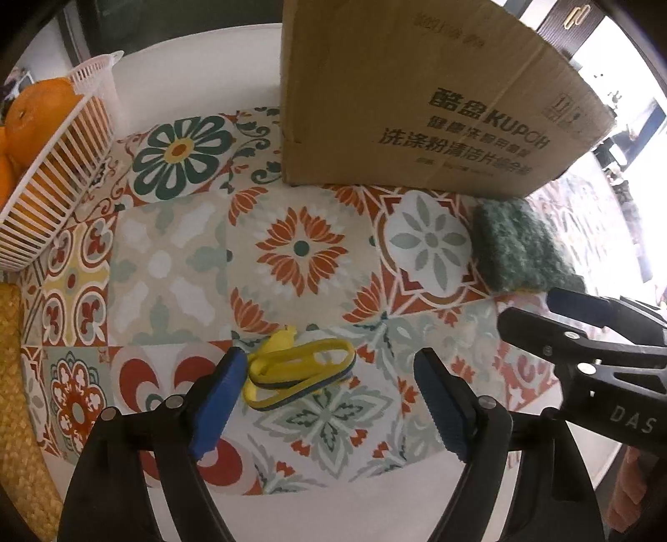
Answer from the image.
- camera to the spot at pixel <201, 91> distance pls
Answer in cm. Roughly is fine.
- 18 cm.
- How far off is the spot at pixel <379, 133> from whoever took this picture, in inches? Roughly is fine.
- 5 in.
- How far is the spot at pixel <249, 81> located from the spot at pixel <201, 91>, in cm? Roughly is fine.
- 5 cm.
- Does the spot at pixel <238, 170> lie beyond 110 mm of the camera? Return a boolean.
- True
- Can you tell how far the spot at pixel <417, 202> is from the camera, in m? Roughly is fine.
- 0.18 m.
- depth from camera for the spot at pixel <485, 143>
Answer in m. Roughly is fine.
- 0.12 m.
